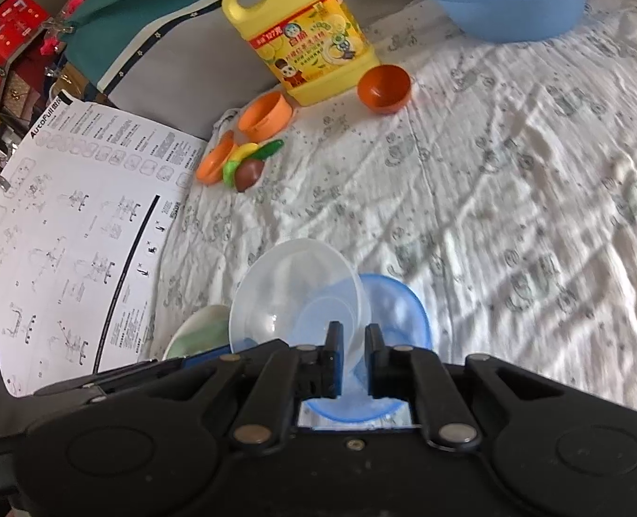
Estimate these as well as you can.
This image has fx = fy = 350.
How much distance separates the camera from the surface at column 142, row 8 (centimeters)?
The distance between the lens and the surface at column 142, row 8 is 53.2 cm.
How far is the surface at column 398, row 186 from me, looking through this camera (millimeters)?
Seen from the camera, the surface at column 398, row 186 lies at a depth of 337 mm.
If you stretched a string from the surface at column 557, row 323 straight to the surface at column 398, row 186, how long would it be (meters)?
In the real scene, the surface at column 557, row 323 and the surface at column 398, row 186 are separated by 0.203 m, point to point.
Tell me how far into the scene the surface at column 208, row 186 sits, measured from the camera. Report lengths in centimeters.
The z-distance from the camera to the surface at column 208, row 186 is 58.4 cm.
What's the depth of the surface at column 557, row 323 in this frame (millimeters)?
The surface at column 557, row 323 appears at a camera distance of 191 mm.
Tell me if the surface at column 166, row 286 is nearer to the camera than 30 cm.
No.
